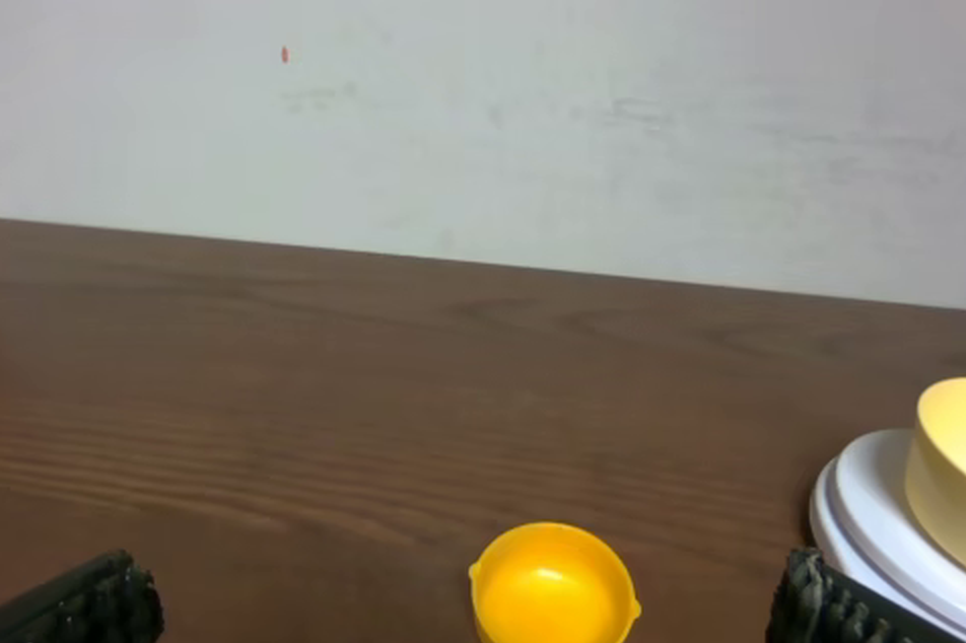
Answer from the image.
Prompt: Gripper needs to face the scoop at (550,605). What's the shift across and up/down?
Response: right 3.6 centimeters and down 14.8 centimeters

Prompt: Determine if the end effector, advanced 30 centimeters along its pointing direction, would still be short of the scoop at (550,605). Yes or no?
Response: no

